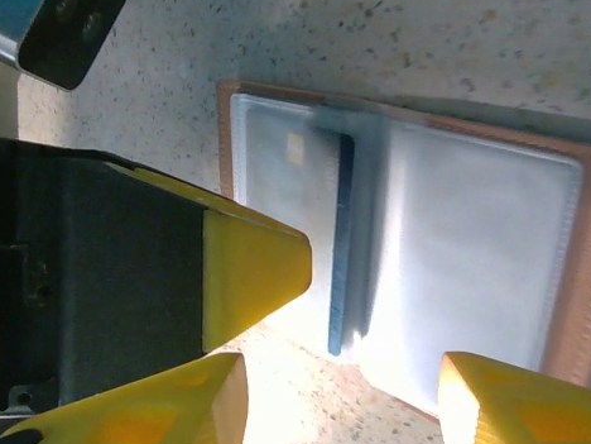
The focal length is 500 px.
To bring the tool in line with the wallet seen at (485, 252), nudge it right.
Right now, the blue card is 79 millimeters from the gripper tips.
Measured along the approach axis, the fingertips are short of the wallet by 48 millimeters.
